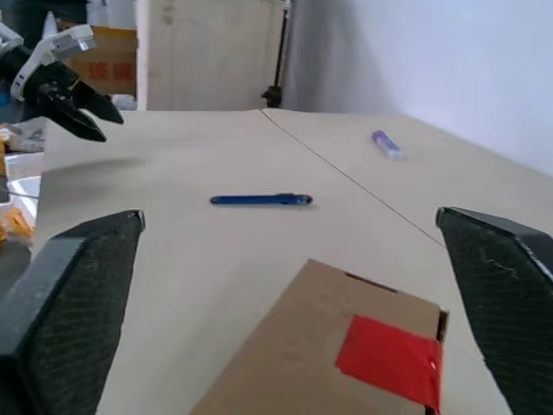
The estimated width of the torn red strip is 1.9 inches.
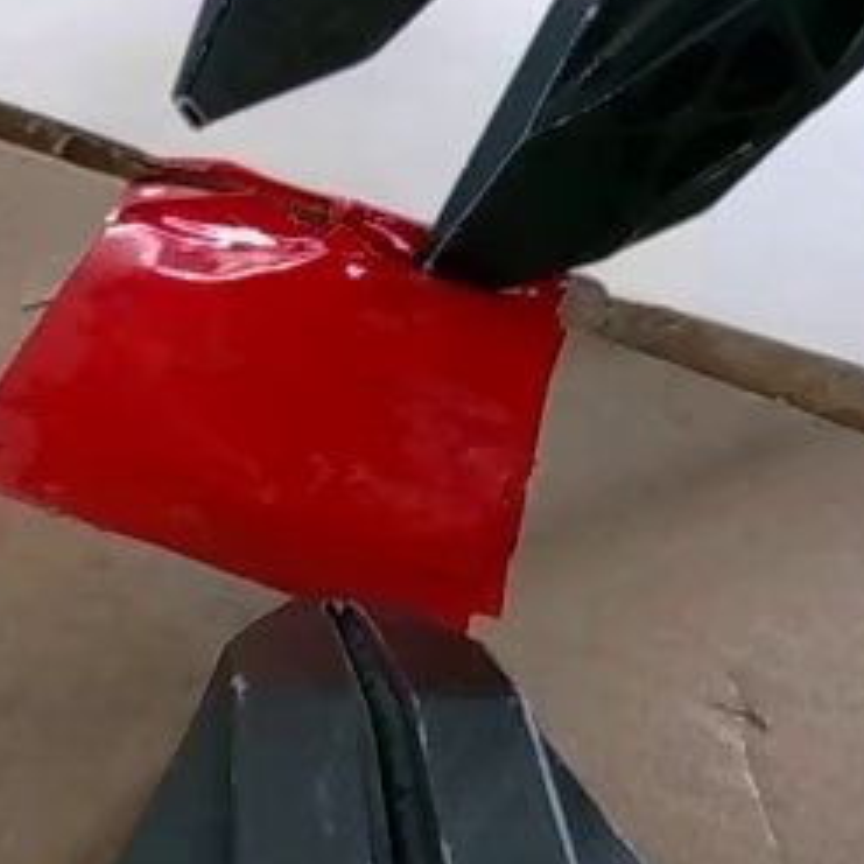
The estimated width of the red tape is 1.8 inches.
